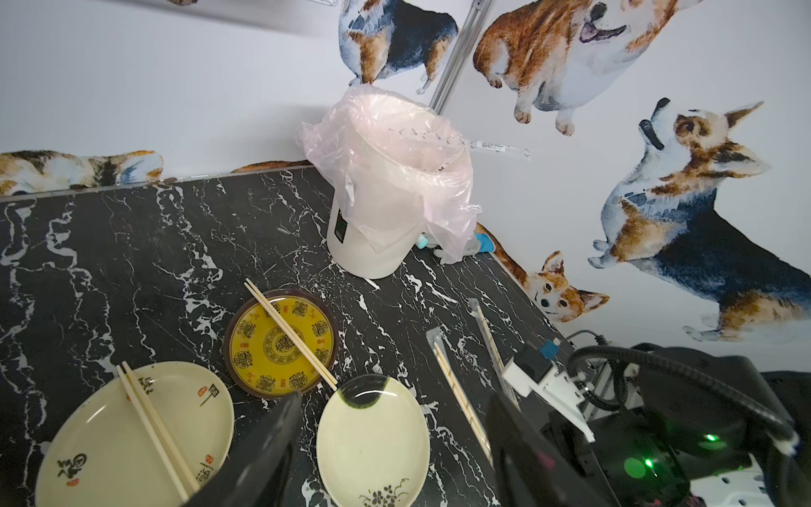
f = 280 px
Question: What would it take, sideways and vertically, for the arm to point at the cream plate seen at [373, 444]?
Answer: 3.0 centimetres to the left, then 28.5 centimetres down

Question: In gripper-forward terms, how far away is the cream plate seen at [373, 444] from the tips?
Answer: Approximately 15.4 centimetres

Question: How far to the left or right of where the gripper is pointing is the yellow plate seen at [268, 366]?
Answer: 16.8 centimetres to the left

Question: How far is the yellow plate seen at [268, 366] beyond where the jaws currently end, along the gripper axis?
Answer: Approximately 20.4 centimetres

